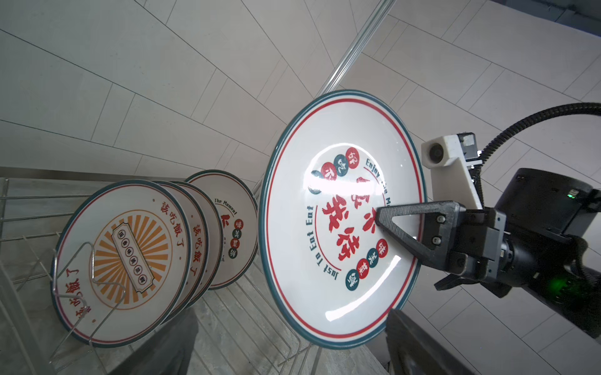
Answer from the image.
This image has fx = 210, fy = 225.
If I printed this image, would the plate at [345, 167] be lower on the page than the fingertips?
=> Nope.
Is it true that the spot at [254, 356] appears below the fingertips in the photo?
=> Yep.
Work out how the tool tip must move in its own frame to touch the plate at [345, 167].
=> Right by 2.0 in, up by 1.1 in and forward by 4.5 in.
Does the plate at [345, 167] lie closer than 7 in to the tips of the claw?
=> Yep.
